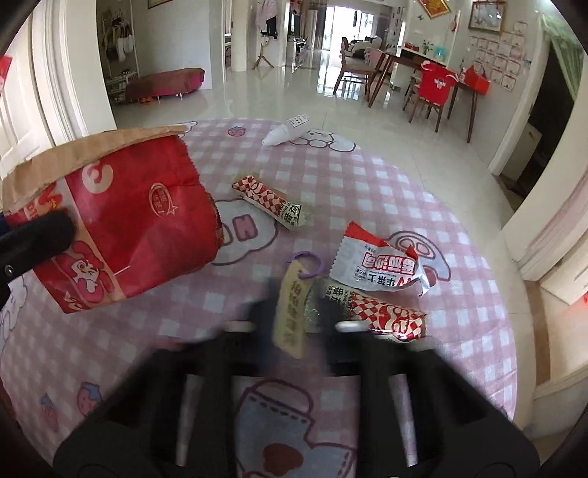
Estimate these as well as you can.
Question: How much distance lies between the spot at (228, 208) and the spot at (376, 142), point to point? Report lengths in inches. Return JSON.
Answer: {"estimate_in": 70.8}

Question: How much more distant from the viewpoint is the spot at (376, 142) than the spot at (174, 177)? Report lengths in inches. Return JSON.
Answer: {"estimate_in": 62.3}

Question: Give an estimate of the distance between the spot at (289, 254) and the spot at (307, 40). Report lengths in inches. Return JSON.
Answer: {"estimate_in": 224.9}

